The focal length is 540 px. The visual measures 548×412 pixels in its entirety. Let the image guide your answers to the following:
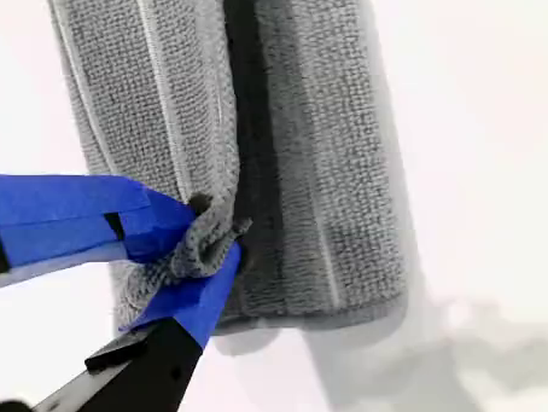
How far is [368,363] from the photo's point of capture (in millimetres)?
172

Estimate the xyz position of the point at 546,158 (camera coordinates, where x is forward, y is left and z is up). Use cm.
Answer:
(14.3, -7.1, 1.2)

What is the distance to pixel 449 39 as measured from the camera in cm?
15.1

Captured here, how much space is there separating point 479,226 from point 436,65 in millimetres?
47

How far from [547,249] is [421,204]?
0.03 metres

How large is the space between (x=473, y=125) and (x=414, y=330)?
2.47 inches

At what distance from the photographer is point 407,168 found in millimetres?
157

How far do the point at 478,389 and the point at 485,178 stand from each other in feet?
0.20

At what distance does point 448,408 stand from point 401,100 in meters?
0.09

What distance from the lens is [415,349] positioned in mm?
166

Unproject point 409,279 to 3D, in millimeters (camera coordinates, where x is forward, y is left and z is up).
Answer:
(161, -40, -22)

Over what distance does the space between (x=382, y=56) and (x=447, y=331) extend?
8.2 centimetres

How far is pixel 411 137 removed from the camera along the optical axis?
0.514 feet

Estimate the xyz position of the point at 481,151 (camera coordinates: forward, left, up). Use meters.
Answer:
(0.151, -0.057, 0.015)

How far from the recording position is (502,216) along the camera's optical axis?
150 mm

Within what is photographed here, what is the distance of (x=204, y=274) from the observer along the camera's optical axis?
0.12m

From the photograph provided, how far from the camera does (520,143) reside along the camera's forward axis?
0.15 metres

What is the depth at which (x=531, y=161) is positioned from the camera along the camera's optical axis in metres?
0.14
